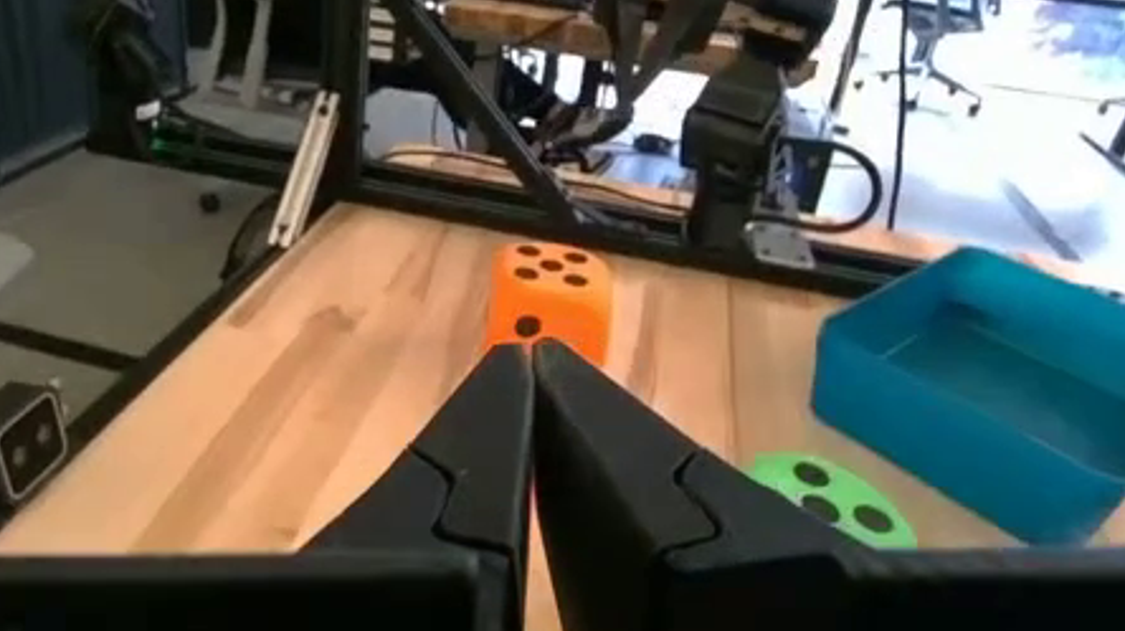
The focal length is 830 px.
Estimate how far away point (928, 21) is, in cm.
406.7
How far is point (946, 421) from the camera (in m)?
0.484
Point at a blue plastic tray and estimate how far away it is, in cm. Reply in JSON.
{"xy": [1009, 381], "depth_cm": 63.0}
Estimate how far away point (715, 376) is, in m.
0.598
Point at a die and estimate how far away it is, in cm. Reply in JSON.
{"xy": [553, 280], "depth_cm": 53.6}
